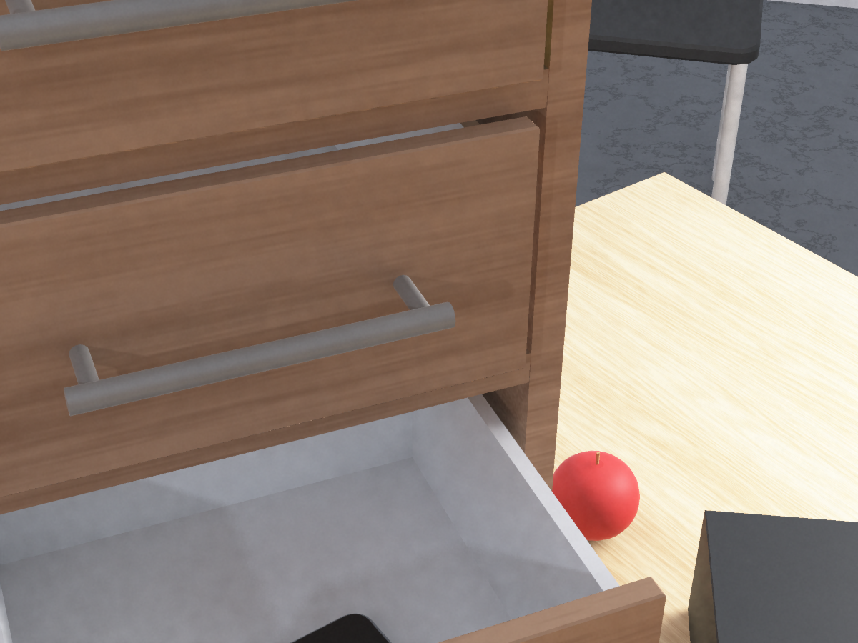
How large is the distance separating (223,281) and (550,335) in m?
0.18

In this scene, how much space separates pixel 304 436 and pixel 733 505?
1.640 ft

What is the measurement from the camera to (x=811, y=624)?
0.79m

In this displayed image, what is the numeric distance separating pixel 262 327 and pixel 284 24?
132mm

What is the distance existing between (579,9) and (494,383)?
18.8 centimetres

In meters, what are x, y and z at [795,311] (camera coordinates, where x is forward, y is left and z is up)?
(1.229, -0.339, 0.010)

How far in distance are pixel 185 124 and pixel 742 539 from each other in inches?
19.89

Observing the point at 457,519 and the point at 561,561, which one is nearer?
the point at 561,561

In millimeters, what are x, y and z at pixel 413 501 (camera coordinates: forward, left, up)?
(766, 9, -104)

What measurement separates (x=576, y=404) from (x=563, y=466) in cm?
15.3

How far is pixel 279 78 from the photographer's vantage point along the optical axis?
1.634ft

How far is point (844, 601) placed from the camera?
0.81m

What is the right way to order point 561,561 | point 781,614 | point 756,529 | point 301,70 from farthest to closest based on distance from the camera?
1. point 756,529
2. point 781,614
3. point 561,561
4. point 301,70

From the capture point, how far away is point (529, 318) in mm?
633

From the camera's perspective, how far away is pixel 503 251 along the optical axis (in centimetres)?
58.5

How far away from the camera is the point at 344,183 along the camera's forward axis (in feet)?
1.75

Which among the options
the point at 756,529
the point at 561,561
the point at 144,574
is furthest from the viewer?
the point at 756,529

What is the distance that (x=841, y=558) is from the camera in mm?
835

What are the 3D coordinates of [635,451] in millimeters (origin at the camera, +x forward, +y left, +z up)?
(1063, -166, -104)

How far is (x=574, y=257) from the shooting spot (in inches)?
51.28

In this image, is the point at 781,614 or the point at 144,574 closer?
the point at 144,574

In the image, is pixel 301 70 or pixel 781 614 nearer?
pixel 301 70

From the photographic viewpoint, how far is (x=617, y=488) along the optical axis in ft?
3.10
